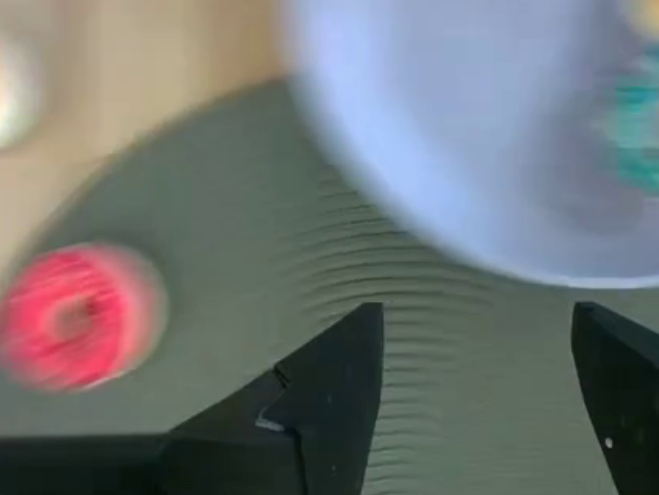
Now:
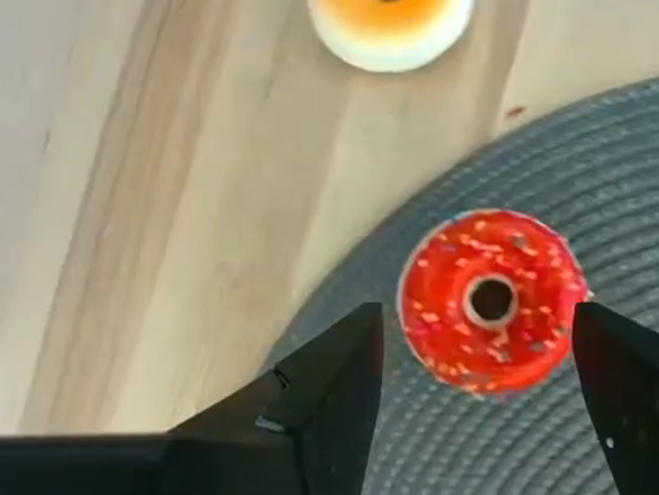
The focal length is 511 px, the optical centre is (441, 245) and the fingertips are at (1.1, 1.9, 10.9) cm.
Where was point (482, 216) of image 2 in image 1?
[63, 256]
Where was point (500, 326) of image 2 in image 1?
[77, 335]
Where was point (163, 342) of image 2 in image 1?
out of view
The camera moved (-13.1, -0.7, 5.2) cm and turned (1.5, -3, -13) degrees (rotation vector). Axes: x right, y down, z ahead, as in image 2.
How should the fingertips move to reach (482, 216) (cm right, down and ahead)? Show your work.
Same point in image 1: (63, 256)
Lens distortion: small
With the camera's turn undone = (63, 256) rotated by (-1.5, 3, 13) degrees = (108, 189)
Parallax in x = 108 - 482 = -374 px
Pixels from centre = 108 - 441 = -333 px
Depth = (focal length * move right - pixels from centre * move ahead) / parallax = (511 * (-13.1) - (-333) * 5.2) / (-374) = (-6694.1 - (-1731.6)) / (-374) = -4962.5 / (-374) = 13.3 cm
Right of the camera = (x - centre x) * depth / focal length = (482 - 441) * 13.3 / 511 = 1.1 cm
Down from the camera = (y - centre y) * depth / focal length = (216 - 245) * 13.3 / 511 = -0.8 cm
Offset = (right, down, depth) - fingertips = (1.1, -0.8, 13.3) - (1.1, 1.9, 10.9) = (0.0, -2.7, 2.4) cm
Is that point where the fingertips would close? no
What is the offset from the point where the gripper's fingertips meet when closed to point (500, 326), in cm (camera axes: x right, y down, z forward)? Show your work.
Same point in image 1: (77, 335)
Lens distortion: small
With the camera's turn undone = (77, 335) rotated by (-1.5, 3, 13) degrees = (103, 267)
Parallax in x = 103 - 500 = -397 px
Pixels from centre = 103 - 441 = -338 px
Depth = (focal length * move right - pixels from centre * move ahead) / parallax = (511 * (-13.1) - (-338) * 5.2) / (-397) = (-6694.1 - (-1757.6)) / (-397) = -4936.5 / (-397) = 12.4 cm
Right of the camera = (x - centre x) * depth / focal length = (500 - 441) * 12.4 / 511 = 1.4 cm
Down from the camera = (y - centre y) * depth / focal length = (326 - 245) * 12.4 / 511 = 2.0 cm
Offset = (right, down, depth) - fingertips = (1.4, 2.0, 12.4) - (1.1, 1.9, 10.9) = (0.3, 0.1, 1.5) cm
Is that point where the fingertips would close? maybe
